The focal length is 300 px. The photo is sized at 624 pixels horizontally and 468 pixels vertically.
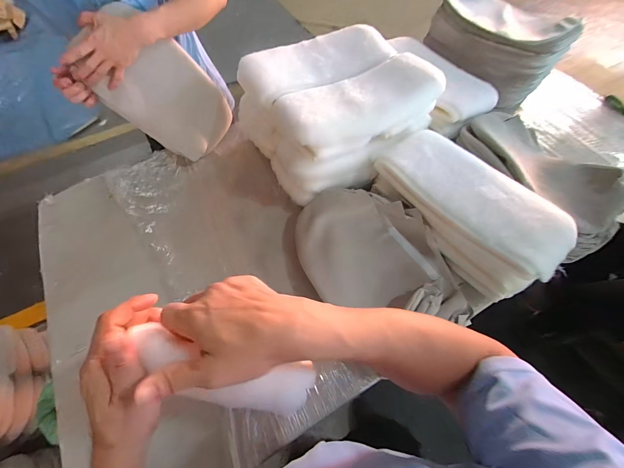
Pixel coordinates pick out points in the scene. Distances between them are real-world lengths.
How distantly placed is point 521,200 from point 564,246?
131 mm

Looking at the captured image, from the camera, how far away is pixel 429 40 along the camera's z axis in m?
1.197

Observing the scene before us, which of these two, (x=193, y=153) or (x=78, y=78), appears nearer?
(x=78, y=78)

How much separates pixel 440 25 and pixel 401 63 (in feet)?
1.573

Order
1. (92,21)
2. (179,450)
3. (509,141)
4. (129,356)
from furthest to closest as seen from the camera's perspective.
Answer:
1. (509,141)
2. (92,21)
3. (179,450)
4. (129,356)

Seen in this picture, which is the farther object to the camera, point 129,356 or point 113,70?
point 113,70

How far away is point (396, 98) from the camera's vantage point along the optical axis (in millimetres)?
800

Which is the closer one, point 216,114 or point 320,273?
point 320,273

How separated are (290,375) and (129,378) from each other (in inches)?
5.86

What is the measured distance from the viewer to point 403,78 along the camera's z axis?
82.4cm

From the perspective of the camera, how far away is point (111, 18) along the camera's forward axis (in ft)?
2.228

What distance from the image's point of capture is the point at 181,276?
81.9cm

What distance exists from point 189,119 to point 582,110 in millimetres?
1421

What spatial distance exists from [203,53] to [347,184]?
0.620 m

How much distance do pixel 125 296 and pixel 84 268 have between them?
155 millimetres

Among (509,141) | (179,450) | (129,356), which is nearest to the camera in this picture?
(129,356)

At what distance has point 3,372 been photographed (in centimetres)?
100.8

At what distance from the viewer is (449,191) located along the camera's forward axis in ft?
2.454

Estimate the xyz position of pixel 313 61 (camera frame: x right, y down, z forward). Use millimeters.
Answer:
(5, -522, 904)

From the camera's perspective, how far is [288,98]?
785 millimetres

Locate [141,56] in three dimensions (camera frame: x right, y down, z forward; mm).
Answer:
(-426, -443, 747)

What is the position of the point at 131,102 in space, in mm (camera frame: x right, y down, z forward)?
(-488, -355, 806)

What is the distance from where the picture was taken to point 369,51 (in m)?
0.912
